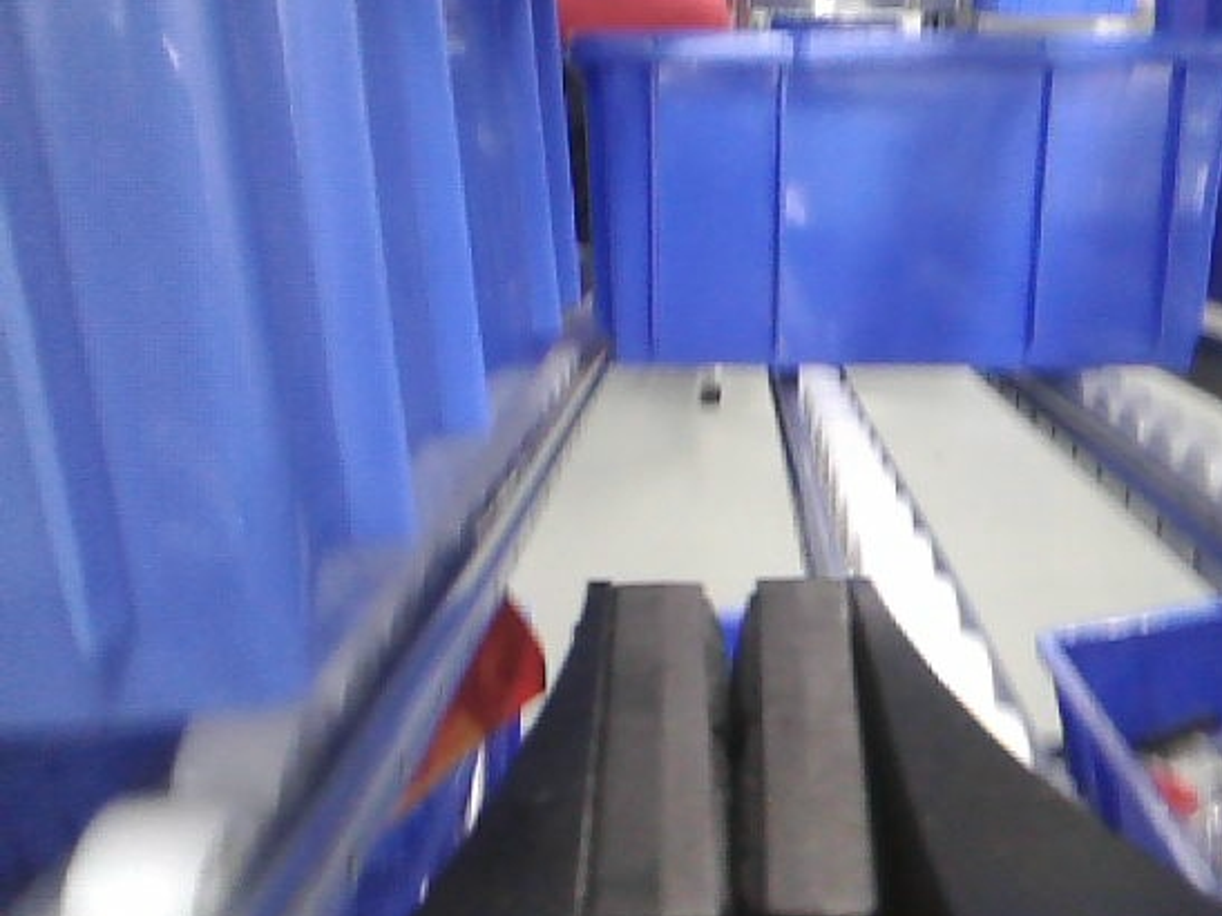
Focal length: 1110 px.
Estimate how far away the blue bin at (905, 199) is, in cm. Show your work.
Real size ≈ 32.6 cm
Edges: (592, 193), (1211, 205)
Size in the image = √((1211 − 592)² + (205 − 193)²) = 619 px
Distance from the camera = focal length × real size / size in the image = 1110 × 32.6 / 619 = 58.5 cm
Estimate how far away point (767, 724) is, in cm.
9.0
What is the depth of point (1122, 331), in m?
0.600
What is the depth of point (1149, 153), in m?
0.581
